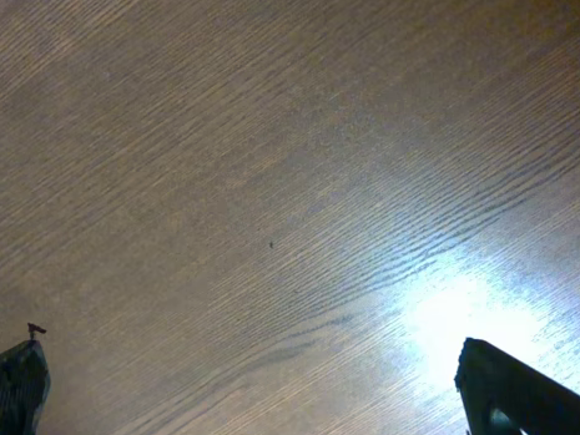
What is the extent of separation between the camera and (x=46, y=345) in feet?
0.92

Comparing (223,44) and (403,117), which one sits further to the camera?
(403,117)

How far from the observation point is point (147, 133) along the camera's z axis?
0.888ft

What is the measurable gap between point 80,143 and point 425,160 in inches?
9.69

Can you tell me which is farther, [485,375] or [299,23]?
[299,23]

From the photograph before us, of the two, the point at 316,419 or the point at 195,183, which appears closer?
the point at 195,183

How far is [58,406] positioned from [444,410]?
1.006ft

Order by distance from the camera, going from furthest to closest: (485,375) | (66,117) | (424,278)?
(424,278) > (66,117) > (485,375)

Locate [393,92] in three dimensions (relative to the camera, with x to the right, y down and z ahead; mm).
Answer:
(72, -88, 295)

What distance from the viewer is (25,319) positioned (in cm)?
27.6

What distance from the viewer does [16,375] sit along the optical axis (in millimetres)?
77

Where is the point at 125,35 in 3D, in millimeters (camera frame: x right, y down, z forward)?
(-110, -122, 259)

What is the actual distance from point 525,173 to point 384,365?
0.592 feet

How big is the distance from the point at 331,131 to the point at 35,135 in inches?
8.09

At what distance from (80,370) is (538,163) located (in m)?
0.38

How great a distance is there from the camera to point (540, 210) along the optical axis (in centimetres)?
32.9

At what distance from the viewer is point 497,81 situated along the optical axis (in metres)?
0.31

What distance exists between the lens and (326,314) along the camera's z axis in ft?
1.03

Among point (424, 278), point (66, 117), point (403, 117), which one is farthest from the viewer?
point (424, 278)

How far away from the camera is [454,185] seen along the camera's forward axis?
0.31 m

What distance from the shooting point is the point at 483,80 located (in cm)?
30.5

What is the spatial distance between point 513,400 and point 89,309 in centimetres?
27.8

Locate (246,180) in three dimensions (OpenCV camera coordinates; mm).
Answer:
(-32, -27, 287)
